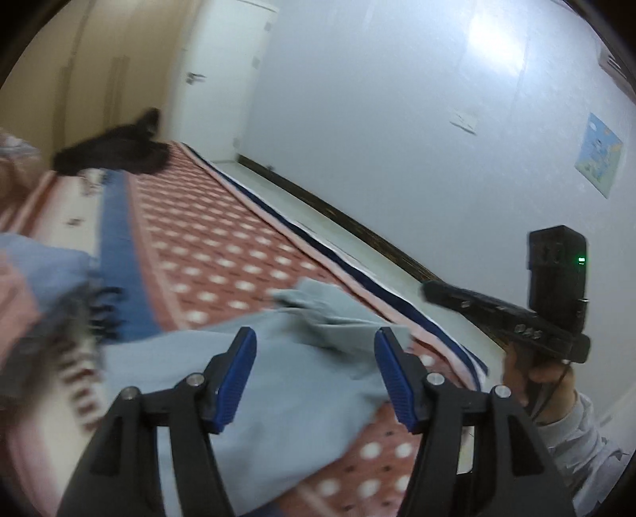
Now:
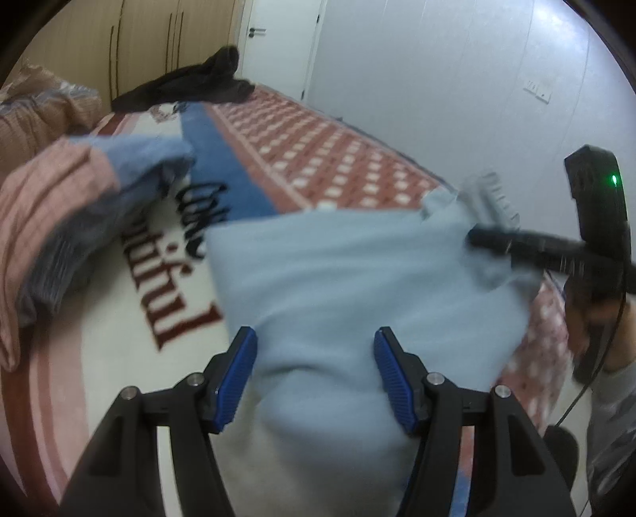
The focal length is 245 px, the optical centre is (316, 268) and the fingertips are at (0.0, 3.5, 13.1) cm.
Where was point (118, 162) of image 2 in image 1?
[39, 292]
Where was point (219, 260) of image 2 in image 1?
[114, 377]
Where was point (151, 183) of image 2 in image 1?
[63, 309]
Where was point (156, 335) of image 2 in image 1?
[83, 425]
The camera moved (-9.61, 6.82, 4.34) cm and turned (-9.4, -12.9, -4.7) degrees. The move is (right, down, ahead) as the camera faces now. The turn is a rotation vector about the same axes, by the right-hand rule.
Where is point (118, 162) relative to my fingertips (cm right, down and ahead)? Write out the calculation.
Same point in image 1: (39, 292)
Lens distortion: too large to triangulate
Estimated depth ≈ 14.2 cm
Right of the camera ≈ -16.9 cm
Down from the camera ≈ -9.0 cm
From the fingertips = (right, down, depth) − fingertips = (-16.9, -9.0, 14.2) − (0.0, 3.5, 13.1) = (-16.9, -12.5, 1.1) cm
Would the fingertips close on that exact spot? no
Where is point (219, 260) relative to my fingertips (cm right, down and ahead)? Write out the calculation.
Same point in image 1: (114, 377)
Lens distortion: too large to triangulate
Estimated depth ≈ 16.2 cm
Right of the camera ≈ -6.8 cm
Down from the camera ≈ -0.6 cm
From the fingertips = (right, down, depth) − fingertips = (-6.8, -0.6, 16.2) − (0.0, 3.5, 13.1) = (-6.8, -4.1, 3.1) cm
Would the fingertips close on that exact spot? no
